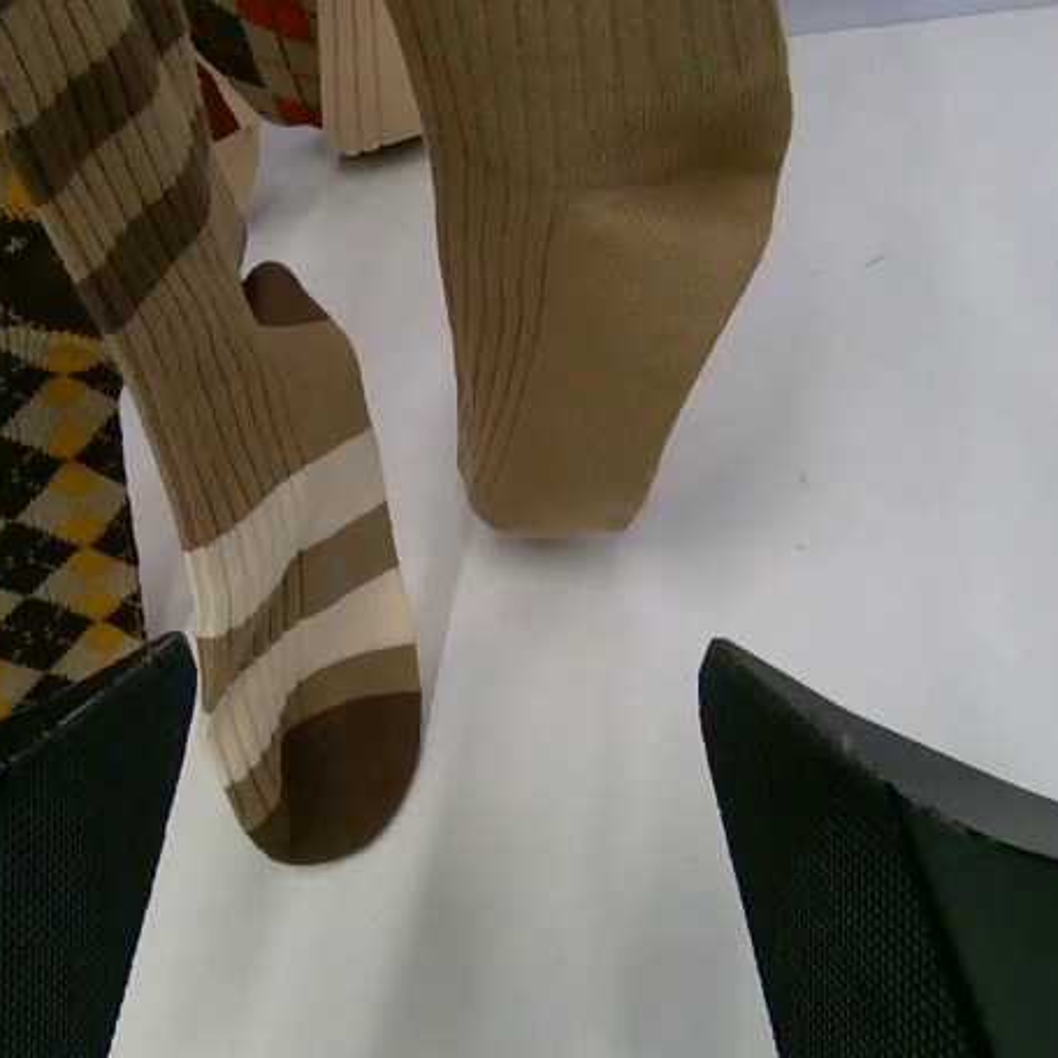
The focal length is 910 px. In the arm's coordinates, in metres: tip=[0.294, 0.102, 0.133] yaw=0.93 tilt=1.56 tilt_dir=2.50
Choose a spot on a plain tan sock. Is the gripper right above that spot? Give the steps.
Plain tan sock: pixel (609, 279)
Where the gripper would land: (551, 903)
Error right in the image ~ 0.037 m
Error up in the image ~ 0.089 m
Image right, in the arm's axes = (cos(yaw), sin(yaw)) = (cos(0.93), sin(0.93)) = (0.598, 0.802)
Image up, in the arm's axes = (-sin(yaw), cos(yaw)) = (-0.802, 0.598)
Move = error right * image right + error up * image up = 0.037 * (0.598, 0.802) + 0.089 * (-0.802, 0.598) = (-0.049, 0.083) m
Goal = tip + move = (0.294, 0.102) + (-0.049, 0.083) = (0.245, 0.185) m
Distance to move = sqrt((-0.049)**2 + 0.083**2) = 0.096 m
Lined up (within 0.02 m)? 0.096 >= 0.02, so no
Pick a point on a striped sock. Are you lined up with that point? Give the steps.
Striped sock: pixel (284, 581)
Where the gripper would land: (551, 903)
Error right in the image ~ -0.053 m
Error up in the image ~ 0.061 m
Image right, in the arm's axes = (cos(yaw), sin(yaw)) = (cos(0.93), sin(0.93)) = (0.598, 0.802)
Image up, in the arm's axes = (-sin(yaw), cos(yaw)) = (-0.802, 0.598)
Move = error right * image right + error up * image up = -0.053 * (0.598, 0.802) + 0.061 * (-0.802, 0.598) = (-0.081, -0.006) m
Goal = tip + move = (0.294, 0.102) + (-0.081, -0.006) = (0.213, 0.096) m
Distance to move = sqrt((-0.081)**2 + (-0.006)**2) = 0.081 m
Lined up (within 0.02 m)? 0.081 >= 0.02, so no
